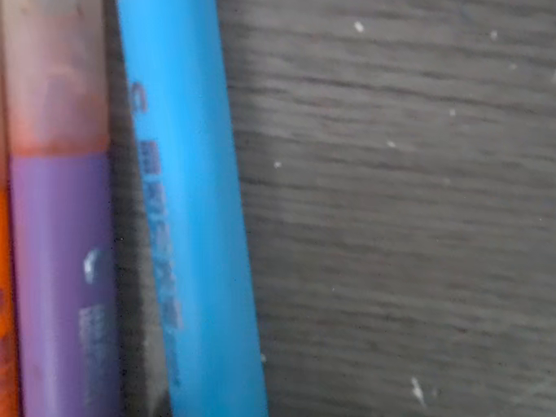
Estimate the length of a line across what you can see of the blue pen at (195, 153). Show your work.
Actual span ≈ 1.4 cm
Opposite edges: (138, 161), (234, 148)
Apparent span = sqrt((234 - 138)^2 + (161 - 148)^2) = 97 px
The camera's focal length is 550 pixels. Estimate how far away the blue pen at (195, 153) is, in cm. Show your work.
Depth = focal length * actual span / apparent span = 550 * 1.4 / 97 = 7.9 cm
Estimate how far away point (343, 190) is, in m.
0.094
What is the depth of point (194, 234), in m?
0.081
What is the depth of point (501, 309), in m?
0.094
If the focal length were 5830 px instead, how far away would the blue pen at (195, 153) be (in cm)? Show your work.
Depth = focal length * actual span / apparent span = 5830 * 1.4 / 97 = 84.1 cm
